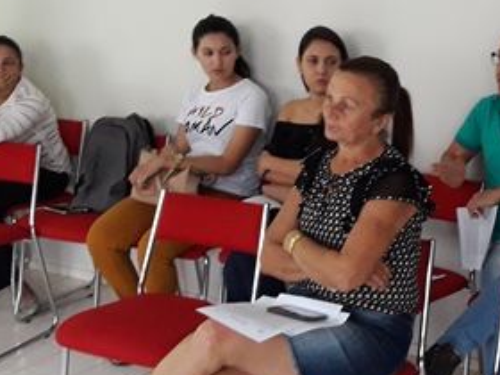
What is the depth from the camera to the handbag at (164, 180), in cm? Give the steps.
Edges: (130, 177), (200, 178)
Physical size across the view ~ 26.5 cm
Size in the image = sqrt((200 - 130)**2 + (178 - 177)**2) = 70 px
Focal length ~ 920 px
Distance from the camera = focal length * physical size / size in the image = 920 * 26.5 / 70 = 348.3 cm
